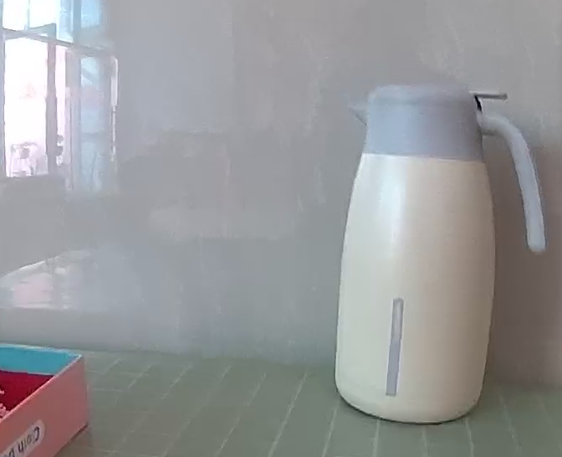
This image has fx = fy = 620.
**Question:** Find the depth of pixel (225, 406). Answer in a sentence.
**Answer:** It's roughly 50 centimetres from the lens.

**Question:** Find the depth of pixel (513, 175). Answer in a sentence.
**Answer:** It's roughly 57 centimetres from the lens.

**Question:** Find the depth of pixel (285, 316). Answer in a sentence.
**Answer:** It's roughly 63 centimetres from the lens.

